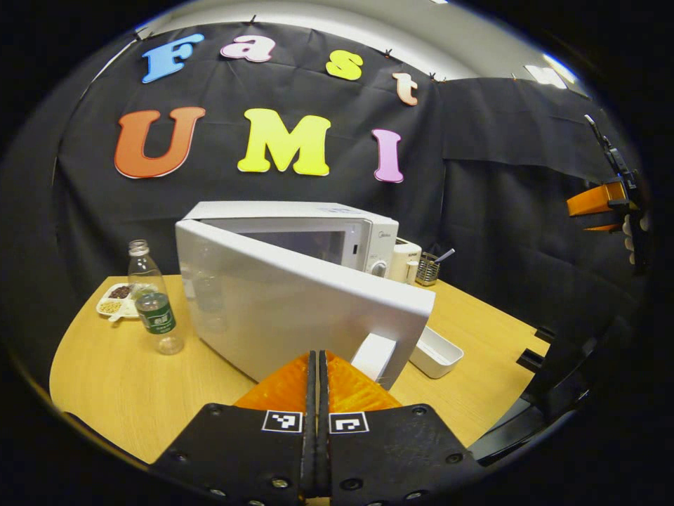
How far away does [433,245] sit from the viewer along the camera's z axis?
1.18 m

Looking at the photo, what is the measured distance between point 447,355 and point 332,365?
1.090ft

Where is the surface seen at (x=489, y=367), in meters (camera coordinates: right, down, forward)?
(0.309, 0.256, 0.315)

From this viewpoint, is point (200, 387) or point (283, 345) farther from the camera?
point (200, 387)

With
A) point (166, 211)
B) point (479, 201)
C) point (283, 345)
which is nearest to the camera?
point (283, 345)

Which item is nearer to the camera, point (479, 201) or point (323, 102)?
point (323, 102)

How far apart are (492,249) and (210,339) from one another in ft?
4.01

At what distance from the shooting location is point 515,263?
0.86m

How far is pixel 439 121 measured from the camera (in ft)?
3.24

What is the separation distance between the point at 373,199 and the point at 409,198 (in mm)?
224

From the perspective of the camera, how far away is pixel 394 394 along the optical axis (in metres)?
0.27

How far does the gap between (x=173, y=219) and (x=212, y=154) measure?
0.26 m

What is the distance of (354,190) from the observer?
872mm

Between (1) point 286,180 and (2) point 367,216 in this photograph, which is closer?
(2) point 367,216

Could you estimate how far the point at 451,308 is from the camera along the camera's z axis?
1.841ft

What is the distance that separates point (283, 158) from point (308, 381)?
2.538ft

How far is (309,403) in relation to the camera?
3.09 inches

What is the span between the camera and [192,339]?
321mm

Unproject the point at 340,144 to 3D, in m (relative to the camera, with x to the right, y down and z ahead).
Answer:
(0.017, -0.487, 0.794)

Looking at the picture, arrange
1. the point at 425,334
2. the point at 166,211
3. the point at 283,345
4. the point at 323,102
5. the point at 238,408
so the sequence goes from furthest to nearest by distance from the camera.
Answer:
the point at 323,102 → the point at 166,211 → the point at 425,334 → the point at 283,345 → the point at 238,408

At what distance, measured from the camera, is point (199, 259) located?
222mm

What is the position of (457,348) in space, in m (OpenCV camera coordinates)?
(0.216, 0.191, 0.324)

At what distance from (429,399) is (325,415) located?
0.990 ft
